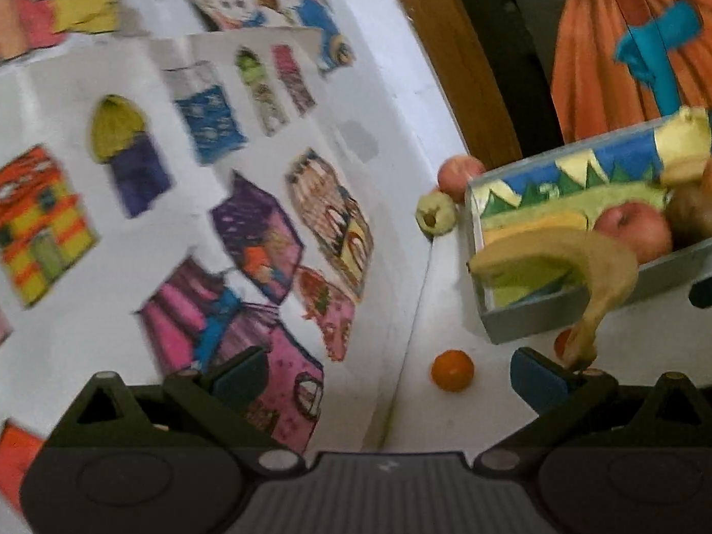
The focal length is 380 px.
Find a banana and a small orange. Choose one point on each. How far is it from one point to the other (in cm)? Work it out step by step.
Banana: pixel (608, 267), depth ≈ 20.3 cm
Small orange: pixel (452, 368), depth ≈ 26.1 cm
Offset in the image plane ≈ 11.5 cm
Depth offset = 26.1 − 20.3 = 5.8 cm
Distance = √(offset in the image plane² + depth offset²) = √(11.5² + 5.8²) = 12.9 cm
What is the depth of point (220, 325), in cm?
16.0
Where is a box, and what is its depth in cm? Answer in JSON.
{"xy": [614, 166], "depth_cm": 41.0}
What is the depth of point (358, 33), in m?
0.449
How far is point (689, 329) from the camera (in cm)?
20.4
